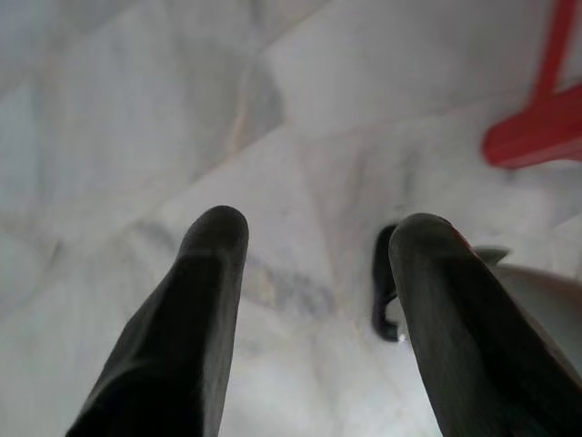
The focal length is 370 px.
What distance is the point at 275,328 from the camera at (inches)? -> About 25.8in
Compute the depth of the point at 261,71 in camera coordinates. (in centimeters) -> About 64.9cm
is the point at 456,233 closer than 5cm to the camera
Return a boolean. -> False
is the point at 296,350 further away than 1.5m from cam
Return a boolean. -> False
